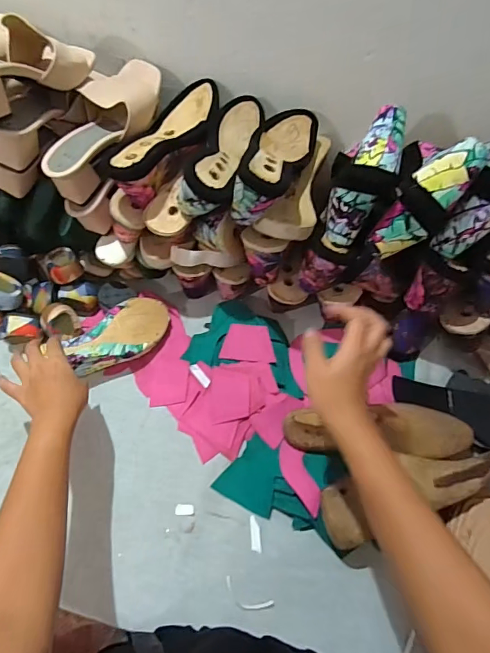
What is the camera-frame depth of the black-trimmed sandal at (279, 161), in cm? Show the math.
Edge pixels: (309, 110), (232, 218)
True size across the view ≈ 17.5 cm
Size in the image = sqrt((309 - 232)^2 + (218 - 110)^2) = 133 px
Focal length ≈ 440 px
Distance from the camera = focal length * true size / size in the image = 440 * 17.5 / 133 = 57.9 cm
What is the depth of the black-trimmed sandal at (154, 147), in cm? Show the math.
Edge pixels: (108, 177), (215, 83)
True size across the view ≈ 20.2 cm
Size in the image = sqrt((215 - 108)^2 + (177 - 83)^2) = 142 px
Distance from the camera = focal length * true size / size in the image = 440 * 20.2 / 142 = 62.6 cm
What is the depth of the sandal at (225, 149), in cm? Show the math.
Edge pixels: (243, 95), (193, 218)
True size across the view ≈ 17.5 cm
Size in the image = sqrt((243 - 193)^2 + (218 - 95)^2) = 133 px
Distance from the camera = focal length * true size / size in the image = 440 * 17.5 / 133 = 57.9 cm
